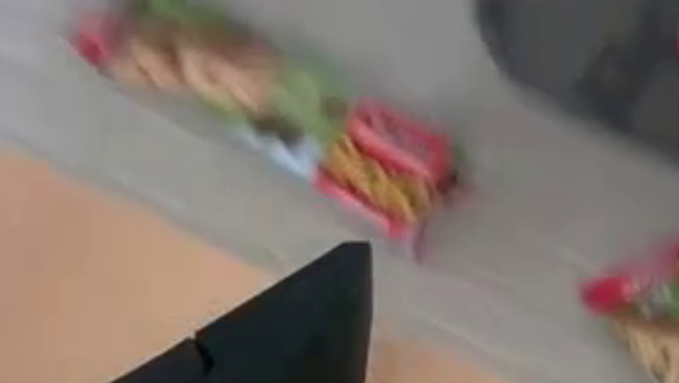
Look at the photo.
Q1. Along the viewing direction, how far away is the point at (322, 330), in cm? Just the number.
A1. 8.4

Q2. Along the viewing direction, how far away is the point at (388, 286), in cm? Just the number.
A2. 24.5

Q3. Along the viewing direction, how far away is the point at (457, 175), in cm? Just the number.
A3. 23.0

